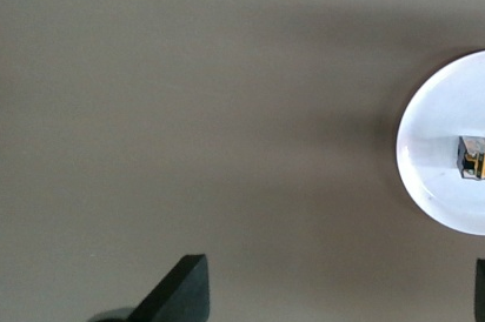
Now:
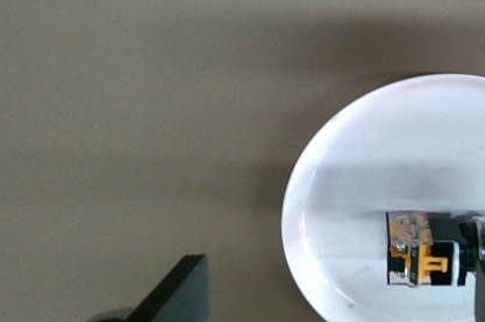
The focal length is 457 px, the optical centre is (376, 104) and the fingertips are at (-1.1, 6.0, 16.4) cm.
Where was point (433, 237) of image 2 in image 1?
out of view
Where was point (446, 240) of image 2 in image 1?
out of view
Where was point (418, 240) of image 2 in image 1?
[483, 150]
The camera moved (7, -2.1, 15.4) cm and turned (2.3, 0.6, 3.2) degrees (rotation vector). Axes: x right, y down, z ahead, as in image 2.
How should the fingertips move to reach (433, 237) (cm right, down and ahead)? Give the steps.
In image 1: out of view, so can't triangulate
Estimated depth ≈ 24.8 cm
Right of the camera = (x − centre x) × depth ÷ focal length = (433 − 376) × 24.8 ÷ 457 = 3.1 cm
Down from the camera = (y − centre y) × depth ÷ focal length = (237 − 104) × 24.8 ÷ 457 = 7.2 cm
Offset = (right, down, depth) − fingertips = (3.1, 7.2, 24.8) − (-1.1, 6.0, 16.4) = (4.2, 1.2, 8.4) cm
If I closed now, would that point be between the fingertips? no
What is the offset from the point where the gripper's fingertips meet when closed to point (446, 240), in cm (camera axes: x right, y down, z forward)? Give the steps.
In image 1: out of view, so can't triangulate
Estimated depth ≈ 24.7 cm
Right of the camera = (x − centre x) × depth ÷ focal length = (446 − 376) × 24.7 ÷ 457 = 3.8 cm
Down from the camera = (y − centre y) × depth ÷ focal length = (240 − 104) × 24.7 ÷ 457 = 7.4 cm
Offset = (right, down, depth) − fingertips = (3.8, 7.4, 24.7) − (-1.1, 6.0, 16.4) = (4.9, 1.4, 8.3) cm
If I closed now, would that point be between the fingertips? no
